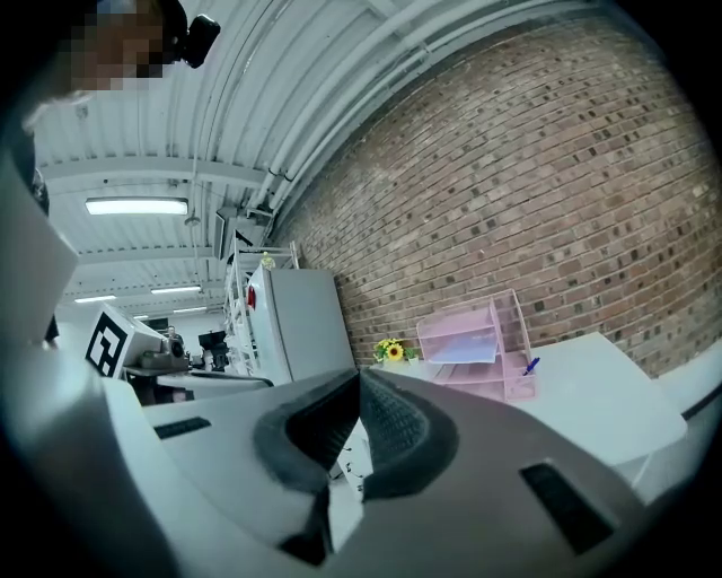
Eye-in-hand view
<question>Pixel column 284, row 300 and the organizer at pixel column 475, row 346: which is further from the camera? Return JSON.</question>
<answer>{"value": "pixel column 284, row 300"}</answer>
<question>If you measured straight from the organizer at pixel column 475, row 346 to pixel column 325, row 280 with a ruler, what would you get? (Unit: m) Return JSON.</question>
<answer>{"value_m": 1.022}</answer>
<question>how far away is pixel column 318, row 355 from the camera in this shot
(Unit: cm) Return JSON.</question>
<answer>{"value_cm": 102.1}</answer>
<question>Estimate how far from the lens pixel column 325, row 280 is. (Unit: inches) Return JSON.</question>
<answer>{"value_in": 48.6}</answer>
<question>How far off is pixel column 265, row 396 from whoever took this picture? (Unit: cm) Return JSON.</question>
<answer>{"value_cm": 6.4}</answer>
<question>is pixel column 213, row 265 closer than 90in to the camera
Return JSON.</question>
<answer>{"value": false}</answer>
